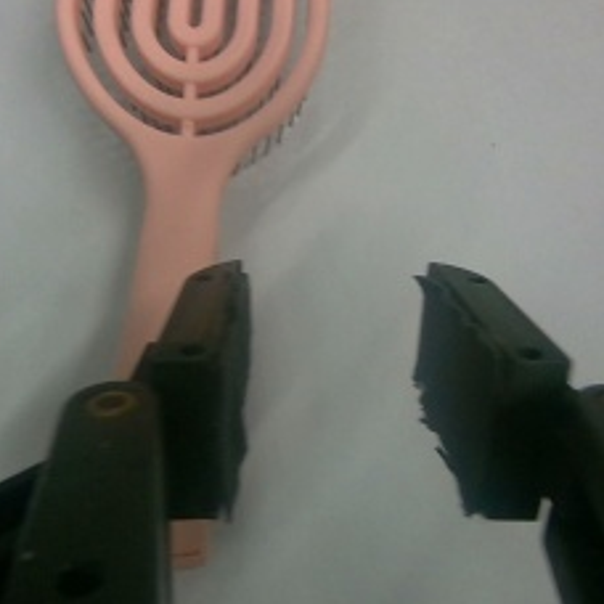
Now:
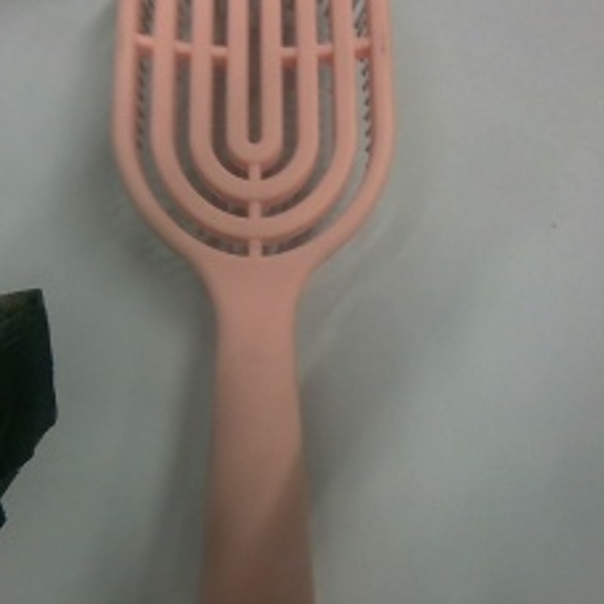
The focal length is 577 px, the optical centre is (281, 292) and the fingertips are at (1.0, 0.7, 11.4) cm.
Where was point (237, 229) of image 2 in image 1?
[171, 108]
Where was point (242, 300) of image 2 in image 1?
[170, 173]
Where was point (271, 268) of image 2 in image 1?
[200, 147]
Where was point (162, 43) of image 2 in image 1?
out of view
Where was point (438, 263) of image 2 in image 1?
[375, 171]
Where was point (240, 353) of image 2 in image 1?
[162, 220]
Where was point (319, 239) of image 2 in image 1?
[248, 123]
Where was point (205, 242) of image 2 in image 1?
[139, 118]
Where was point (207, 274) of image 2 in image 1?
[140, 148]
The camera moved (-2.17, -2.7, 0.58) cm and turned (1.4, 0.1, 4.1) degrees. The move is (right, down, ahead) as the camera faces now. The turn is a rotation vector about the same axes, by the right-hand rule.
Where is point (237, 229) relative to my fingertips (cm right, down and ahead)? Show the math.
Match in image 1: (171, 108)
Lens distortion: small
Without the rotation = (171, 108) rotated by (-1.4, -0.1, -4.1) degrees = (158, 132)
Disparity in y = 132 - 229 = -97 px
Pixels from centre = 132 - 292 = -160 px
Depth = (focal length * move down - pixels from centre * move ahead) / disparity = (577 * (-2.7) - (-160) * 0.58) / (-97) = (-1557.9 - (-92.8)) / (-97) = -1465.1 / (-97) = 15.1 cm
Right of the camera = (x - centre x) * depth / focal length = (237 - 281) * 15.1 / 577 = -1.2 cm
Down from the camera = (y - centre y) * depth / focal length = (229 - 292) * 15.1 / 577 = -1.6 cm
Offset = (right, down, depth) - fingertips = (-1.2, -1.6, 15.1) - (1.0, 0.7, 11.4) = (-2.2, -2.3, 3.7) cm
Between the fingers? no
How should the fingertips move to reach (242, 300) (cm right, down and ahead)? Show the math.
Match in image 1: (170, 173)
Lens distortion: small
Without the rotation = (170, 173) rotated by (-1.4, -0.1, -4.1) degrees = (162, 196)
Disparity in y = 196 - 300 = -104 px
Pixels from centre = 196 - 292 = -96 px
Depth = (focal length * move down - pixels from centre * move ahead) / disparity = (577 * (-2.7) - (-96) * 0.58) / (-104) = (-1557.9 - (-55.68)) / (-104) = -1502.22 / (-104) = 14.4 cm
Right of the camera = (x - centre x) * depth / focal length = (242 - 281) * 14.4 / 577 = -1.0 cm
Down from the camera = (y - centre y) * depth / focal length = (300 - 292) * 14.4 / 577 = 0.2 cm
Offset = (right, down, depth) - fingertips = (-1.0, 0.2, 14.4) - (1.0, 0.7, 11.4) = (-2.0, -0.5, 3.0) cm
Between the fingers? no
